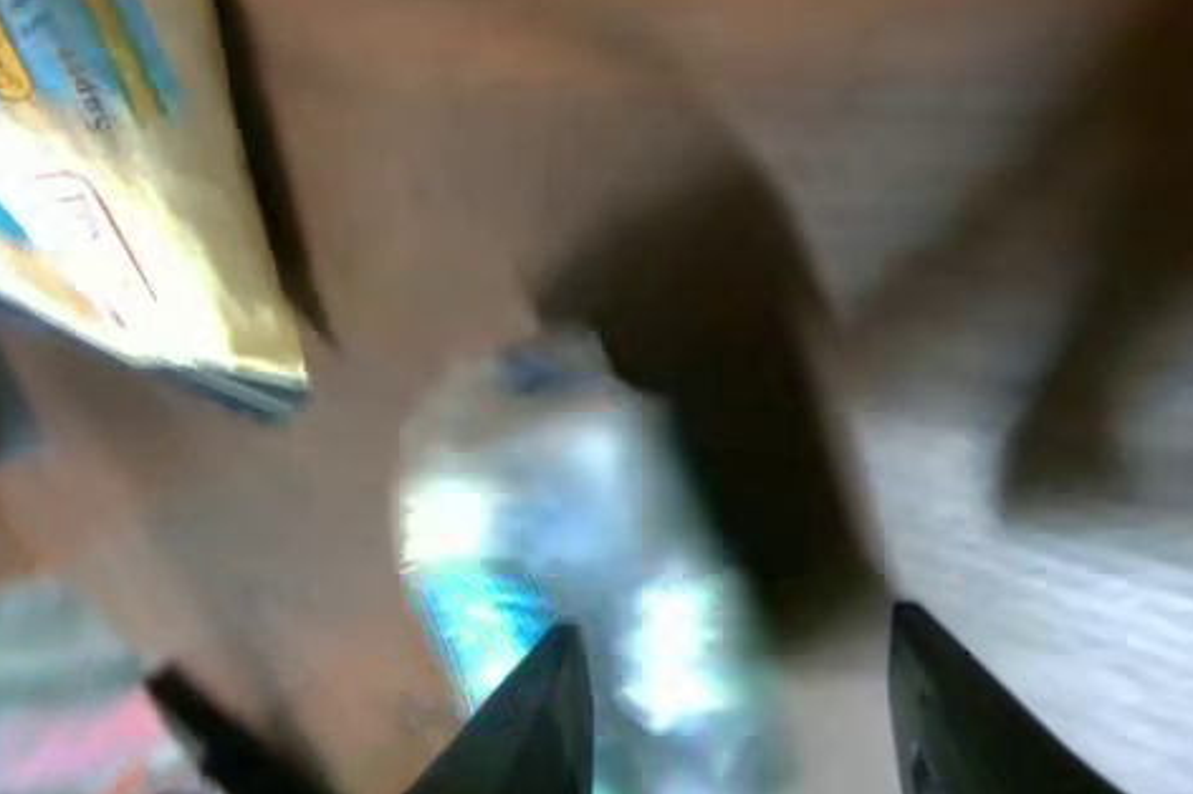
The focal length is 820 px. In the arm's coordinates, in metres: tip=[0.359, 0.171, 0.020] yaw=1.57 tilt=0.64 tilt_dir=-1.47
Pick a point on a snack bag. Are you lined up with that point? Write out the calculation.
Snack bag: at (84, 201)
Where the gripper would land if it went straight down: (848, 537)
Gap right in the image ~ -0.136 m
Gap up in the image ~ 0.035 m
Image right, in the arm's axes = (cos(yaw), sin(yaw)) = (cos(1.57), sin(1.57)) = (0.001, 1.000)
Image up, in the arm's axes = (-sin(yaw), cos(yaw)) = (-1.000, 0.001)
Move = gap right * image right + gap up * image up = -0.136 * (0.001, 1.000) + 0.035 * (-1.000, 0.001) = (-0.035, -0.136) m
New position = tip + move = (0.359, 0.171) + (-0.035, -0.136) = (0.324, 0.035) m
Length of the move = sqrt((-0.035)**2 + (-0.136)**2) = 0.140 m
Lined up (within 0.02 m)? 0.140 >= 0.02, so no
